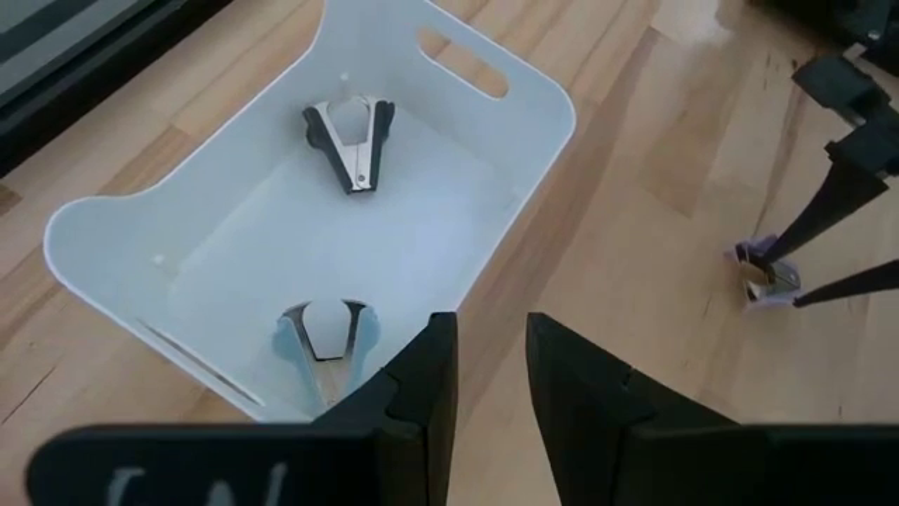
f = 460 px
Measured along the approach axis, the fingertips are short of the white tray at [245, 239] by 13.7 cm.
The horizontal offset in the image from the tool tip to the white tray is 12.4 cm left.
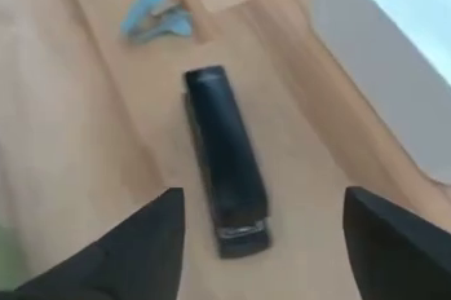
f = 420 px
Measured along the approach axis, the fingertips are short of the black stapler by 9.8 cm.
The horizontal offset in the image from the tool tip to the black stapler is 0.8 cm left.
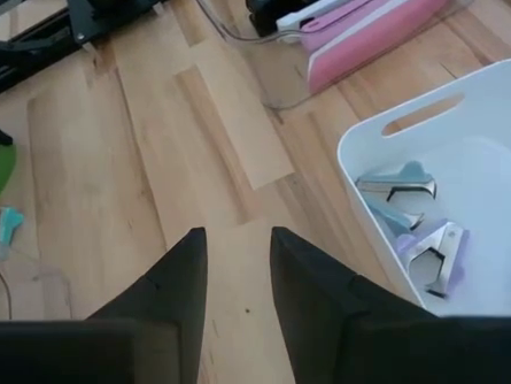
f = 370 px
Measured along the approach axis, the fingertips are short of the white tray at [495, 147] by 18.0 cm.
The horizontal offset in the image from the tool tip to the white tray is 21.4 cm right.
